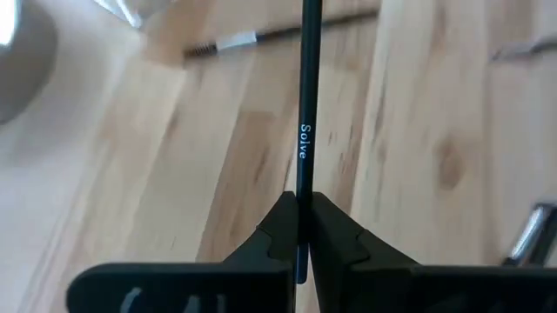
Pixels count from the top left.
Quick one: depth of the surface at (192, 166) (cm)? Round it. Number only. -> 18
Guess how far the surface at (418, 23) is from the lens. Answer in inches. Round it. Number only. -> 9
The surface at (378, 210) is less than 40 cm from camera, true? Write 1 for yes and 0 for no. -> 1
